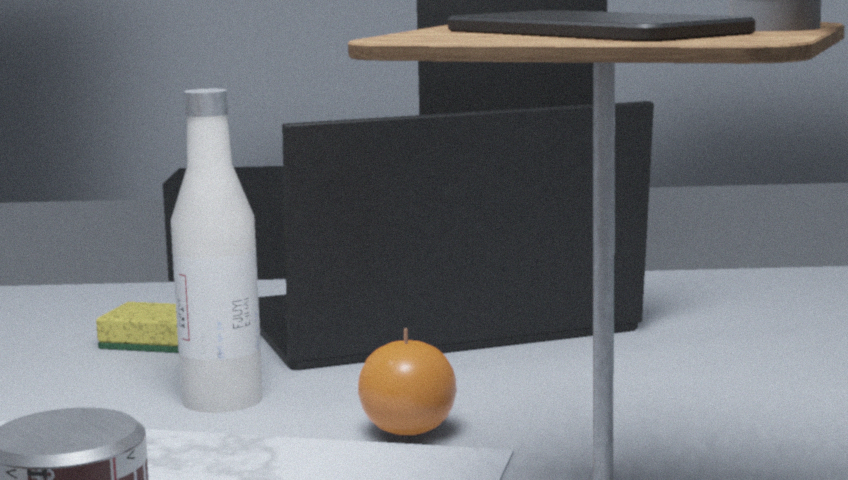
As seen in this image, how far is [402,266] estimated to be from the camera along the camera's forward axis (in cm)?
112.2

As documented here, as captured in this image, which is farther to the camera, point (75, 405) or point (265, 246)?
point (265, 246)

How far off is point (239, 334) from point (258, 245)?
1.815 meters

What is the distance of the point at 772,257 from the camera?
13.788 feet

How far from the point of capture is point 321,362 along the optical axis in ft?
3.684

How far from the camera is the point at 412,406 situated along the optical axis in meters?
0.928

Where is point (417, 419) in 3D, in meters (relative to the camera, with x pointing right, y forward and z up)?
(-0.004, 0.932, -0.119)

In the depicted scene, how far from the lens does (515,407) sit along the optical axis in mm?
1018

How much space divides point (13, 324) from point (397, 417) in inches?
19.78

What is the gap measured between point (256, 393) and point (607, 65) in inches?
17.35

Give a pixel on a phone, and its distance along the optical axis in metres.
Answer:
(604, 25), 0.646 metres

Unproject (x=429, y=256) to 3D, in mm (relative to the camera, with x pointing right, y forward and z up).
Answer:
(4, 1127, -13)

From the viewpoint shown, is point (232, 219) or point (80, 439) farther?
point (232, 219)

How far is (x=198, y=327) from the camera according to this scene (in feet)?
3.314

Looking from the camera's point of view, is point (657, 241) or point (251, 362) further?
point (657, 241)

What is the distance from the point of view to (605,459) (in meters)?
0.752

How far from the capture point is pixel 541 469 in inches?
35.27

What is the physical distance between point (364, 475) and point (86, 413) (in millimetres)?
255
